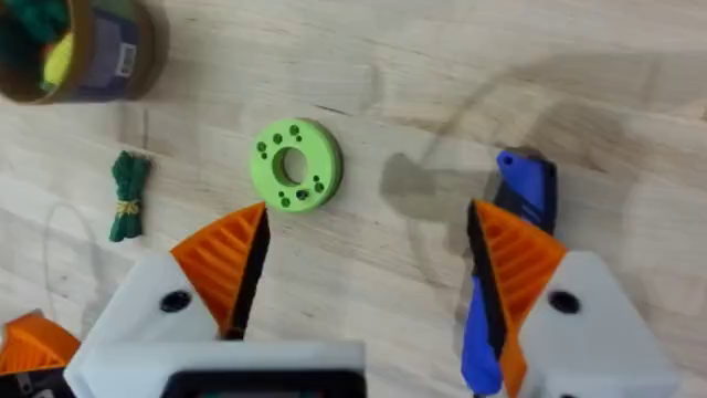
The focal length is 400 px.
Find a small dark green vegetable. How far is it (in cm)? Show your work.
Location: (130, 196)
Edges: (121, 240), (133, 153)
Apparent size = √((133 - 121)² + (240 - 153)²) = 88 px
Physical size ≈ 10.0 cm
Depth = focal length × physical size / apparent size = 400 × 10.0 / 88 = 45.5 cm
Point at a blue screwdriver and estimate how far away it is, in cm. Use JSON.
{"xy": [519, 194], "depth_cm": 30.4}
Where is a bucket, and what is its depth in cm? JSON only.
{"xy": [90, 44], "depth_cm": 35.0}
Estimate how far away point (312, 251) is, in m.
0.41
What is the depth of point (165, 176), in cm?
45.2
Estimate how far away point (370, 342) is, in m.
0.41
